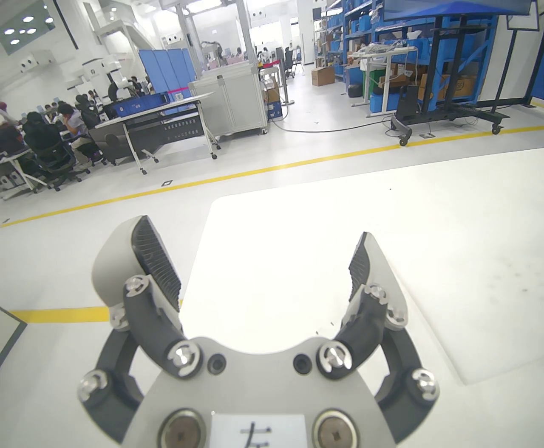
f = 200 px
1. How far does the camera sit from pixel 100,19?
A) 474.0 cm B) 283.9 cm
A)
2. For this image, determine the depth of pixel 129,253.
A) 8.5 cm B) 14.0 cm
A)
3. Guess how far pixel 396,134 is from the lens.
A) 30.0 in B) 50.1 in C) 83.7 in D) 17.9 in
C)
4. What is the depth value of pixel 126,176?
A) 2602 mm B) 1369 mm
A)
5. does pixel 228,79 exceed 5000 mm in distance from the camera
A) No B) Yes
A)
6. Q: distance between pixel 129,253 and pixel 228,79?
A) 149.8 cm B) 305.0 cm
B)
